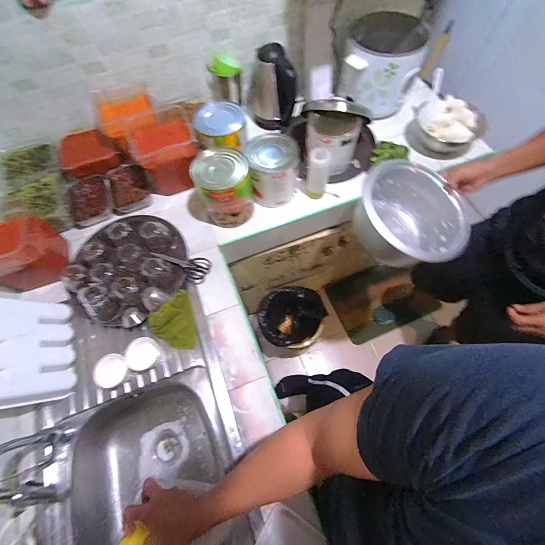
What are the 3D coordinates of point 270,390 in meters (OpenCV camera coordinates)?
(-0.005, 0.279, 0.629)

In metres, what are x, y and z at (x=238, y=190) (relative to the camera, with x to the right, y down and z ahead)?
(-0.093, -0.223, 0.722)

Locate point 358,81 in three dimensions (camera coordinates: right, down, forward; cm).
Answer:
(28.9, -64.5, 89.3)

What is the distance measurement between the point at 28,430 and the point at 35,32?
102.9 cm

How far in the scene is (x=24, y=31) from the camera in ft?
2.283

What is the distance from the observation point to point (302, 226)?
109.1 centimetres

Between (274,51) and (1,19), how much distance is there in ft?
2.335

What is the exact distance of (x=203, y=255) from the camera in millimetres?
765

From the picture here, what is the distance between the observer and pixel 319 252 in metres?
1.108

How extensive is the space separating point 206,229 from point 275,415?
551 mm

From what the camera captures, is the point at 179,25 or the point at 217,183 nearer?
the point at 217,183

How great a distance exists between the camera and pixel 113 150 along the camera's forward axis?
0.888 meters

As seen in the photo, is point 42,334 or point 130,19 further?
point 130,19

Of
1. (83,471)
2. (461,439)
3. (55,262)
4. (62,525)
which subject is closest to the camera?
(461,439)

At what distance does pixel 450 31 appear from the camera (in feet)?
5.208

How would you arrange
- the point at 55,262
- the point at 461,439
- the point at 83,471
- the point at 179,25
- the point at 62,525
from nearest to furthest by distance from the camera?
the point at 461,439 < the point at 62,525 < the point at 83,471 < the point at 55,262 < the point at 179,25

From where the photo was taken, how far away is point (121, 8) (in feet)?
2.375

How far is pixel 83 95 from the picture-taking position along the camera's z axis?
2.794ft

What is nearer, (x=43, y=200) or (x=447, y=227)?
(x=447, y=227)

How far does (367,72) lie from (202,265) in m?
0.818

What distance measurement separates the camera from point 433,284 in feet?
3.487

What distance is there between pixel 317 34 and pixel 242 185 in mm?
638

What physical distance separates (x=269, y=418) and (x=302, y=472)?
0.248 metres
